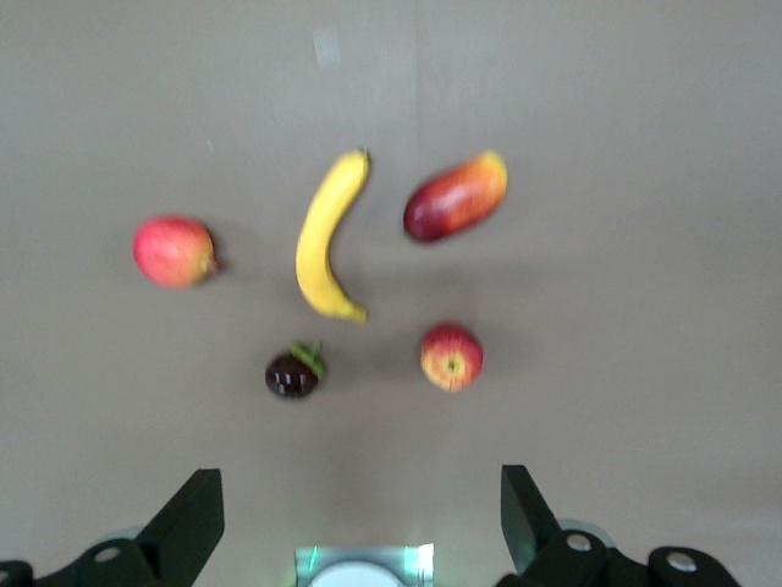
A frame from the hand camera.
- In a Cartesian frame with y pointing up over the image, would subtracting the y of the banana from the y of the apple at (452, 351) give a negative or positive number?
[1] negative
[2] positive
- [1] negative
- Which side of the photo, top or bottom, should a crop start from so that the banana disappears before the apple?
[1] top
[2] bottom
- [1] top
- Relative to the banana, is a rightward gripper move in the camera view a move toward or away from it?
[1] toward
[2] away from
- [2] away from
